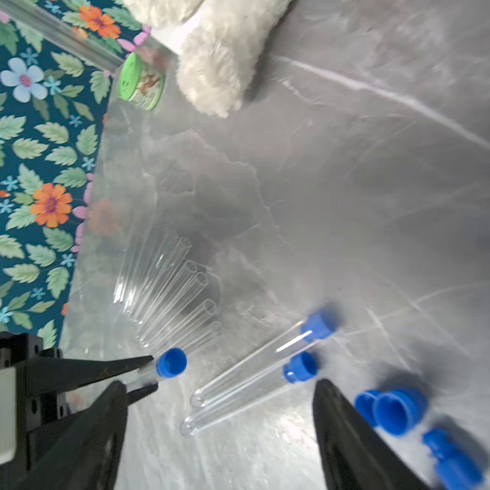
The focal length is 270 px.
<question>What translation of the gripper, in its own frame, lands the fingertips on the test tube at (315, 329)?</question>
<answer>It's 6.3 centimeters right, 3.6 centimeters down and 6.9 centimeters forward in the gripper's frame.</answer>
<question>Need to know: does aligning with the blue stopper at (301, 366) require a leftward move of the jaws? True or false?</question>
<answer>False</answer>
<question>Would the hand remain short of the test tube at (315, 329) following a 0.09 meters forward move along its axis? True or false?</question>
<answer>False</answer>
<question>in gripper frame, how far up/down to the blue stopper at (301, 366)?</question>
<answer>It's 5.8 centimeters down.</answer>
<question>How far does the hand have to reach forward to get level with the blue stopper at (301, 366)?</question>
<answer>Around 6.1 centimeters to go.</answer>
